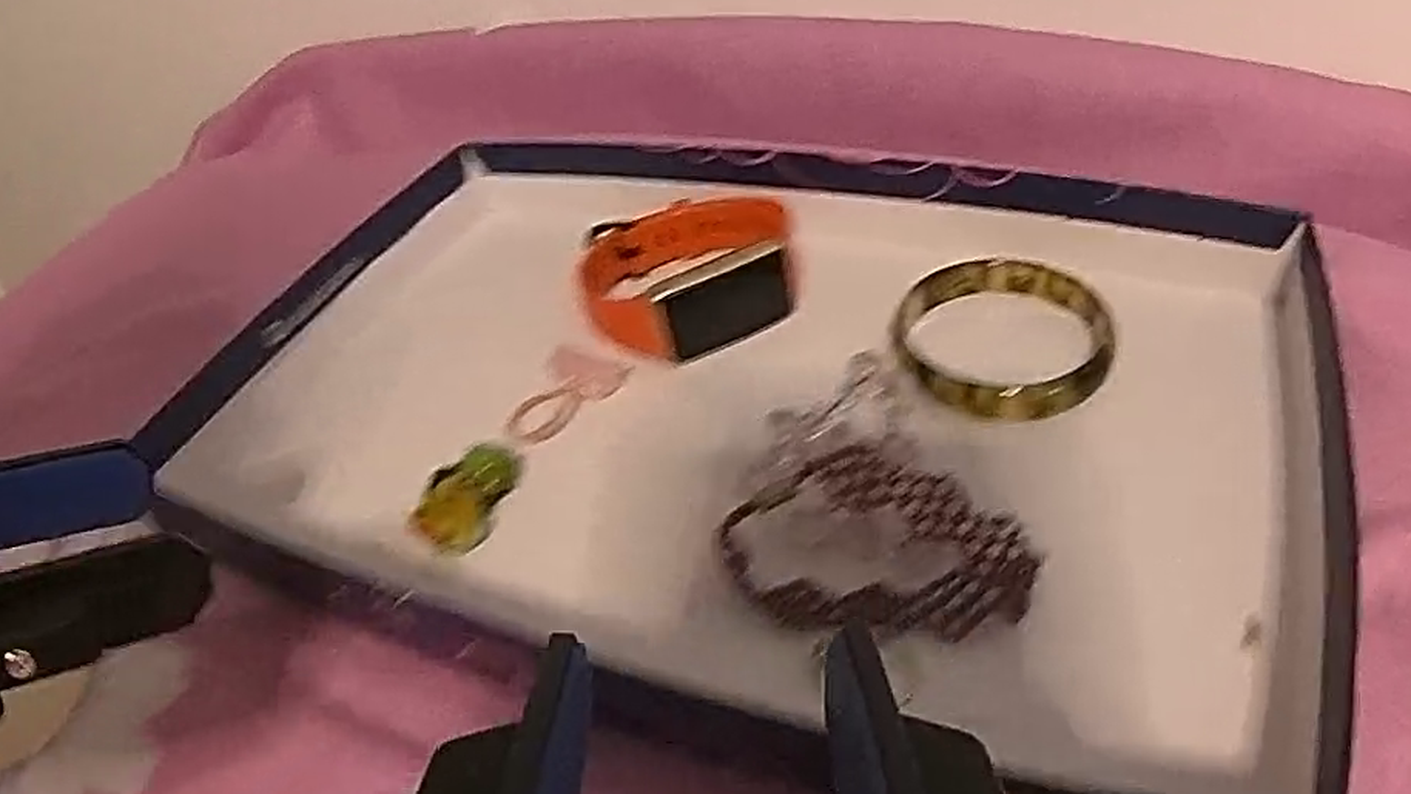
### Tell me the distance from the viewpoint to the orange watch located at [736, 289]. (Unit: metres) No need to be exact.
0.26 metres

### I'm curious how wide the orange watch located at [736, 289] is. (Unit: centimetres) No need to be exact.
6 centimetres

